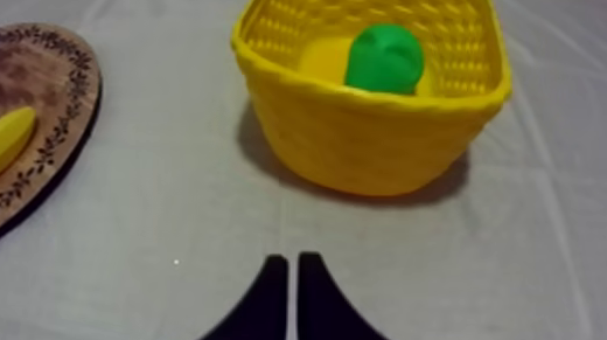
> Tell me the distance from the viewpoint to the yellow basket near [372, 143]. Tell me briefly.
Close to 26.6 centimetres.
> What distance separates the spot at [594, 54] from the camera? Tell me briefly.
48.2 centimetres, roughly.
> Compute the depth of the spot at [265, 51] in camera coordinates. Tell me briefly.
33.0 centimetres from the camera.
